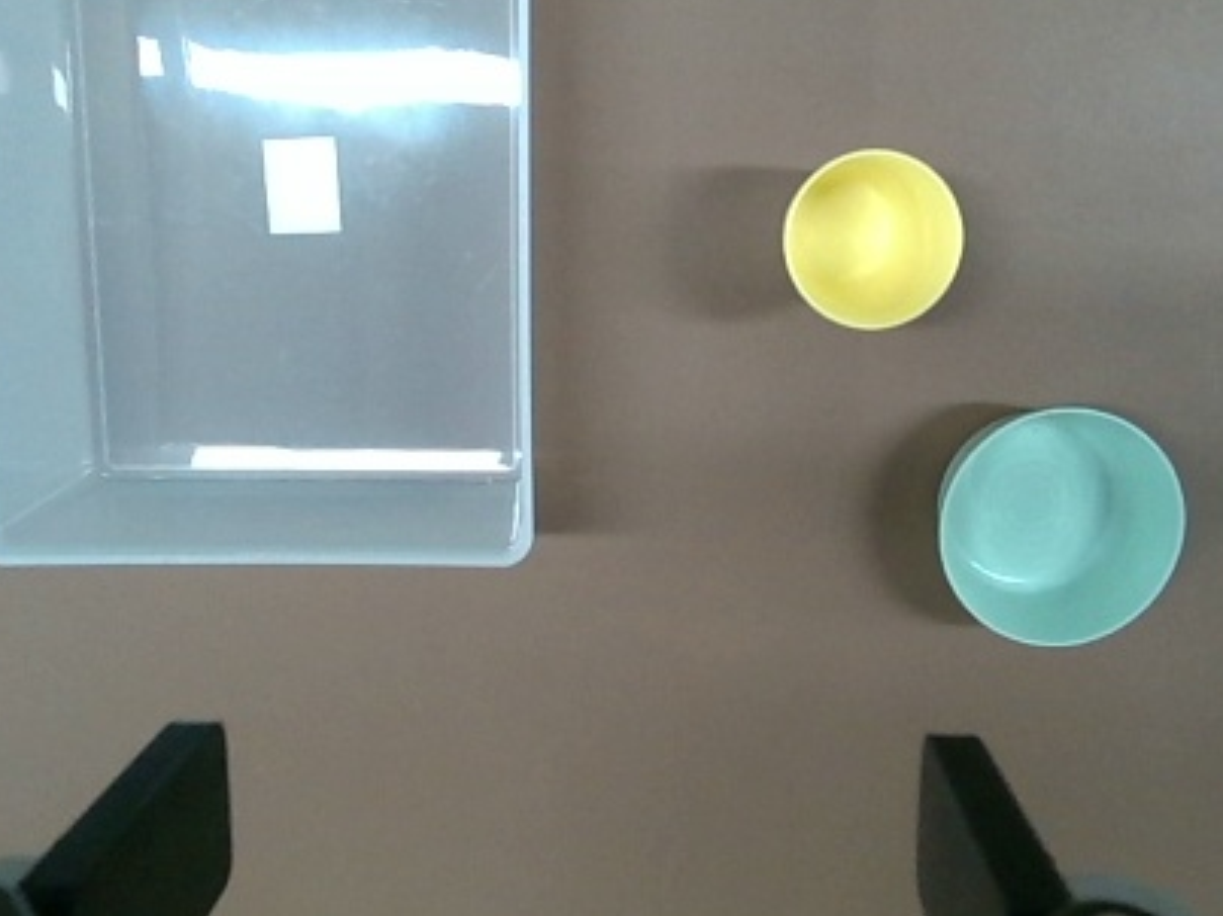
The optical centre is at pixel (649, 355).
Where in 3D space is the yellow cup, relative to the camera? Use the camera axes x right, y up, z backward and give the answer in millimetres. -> 109, 62, -577
